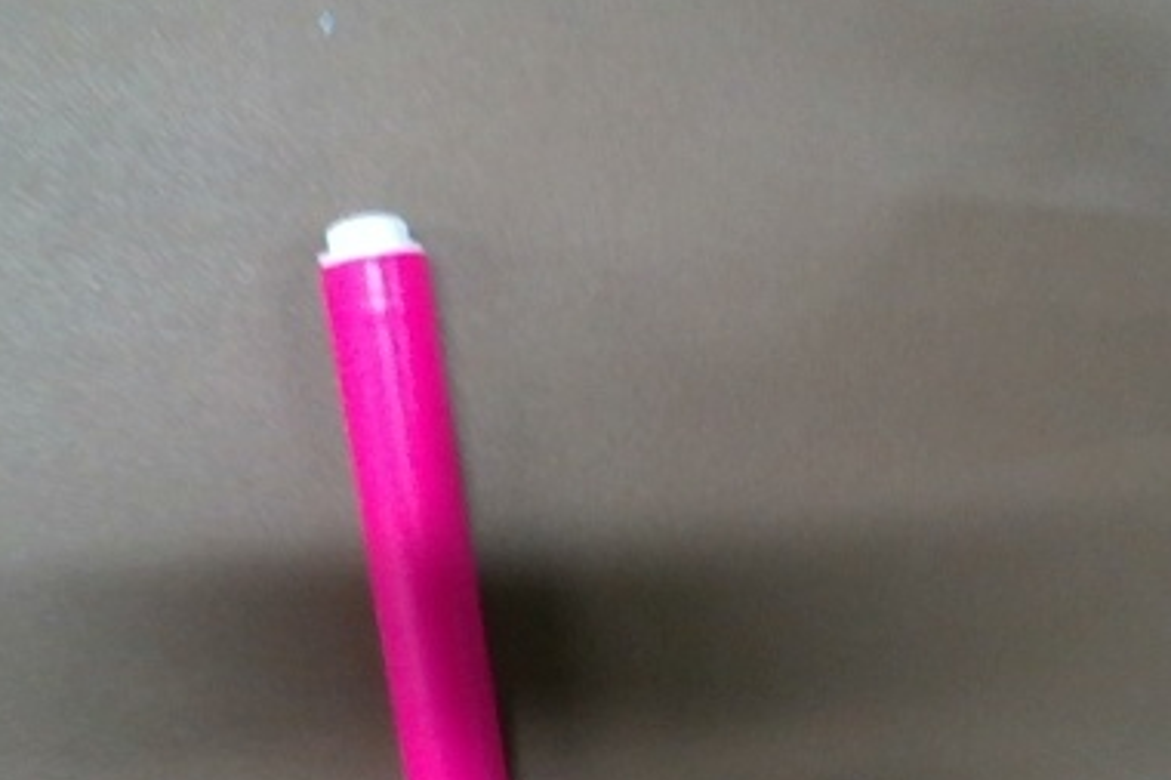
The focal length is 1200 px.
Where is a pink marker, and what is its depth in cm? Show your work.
Pixel: (377, 285)
Endpoints: (388, 666), (485, 650)
Size in the image = √((485 - 388)² + (666 - 650)²) = 98 px
Physical size ≈ 1.4 cm
Depth = focal length × physical size / size in the image = 1200 × 1.4 / 98 = 17.1 cm
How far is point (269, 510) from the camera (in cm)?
17.2
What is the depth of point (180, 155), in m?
0.165
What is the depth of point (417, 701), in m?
0.167
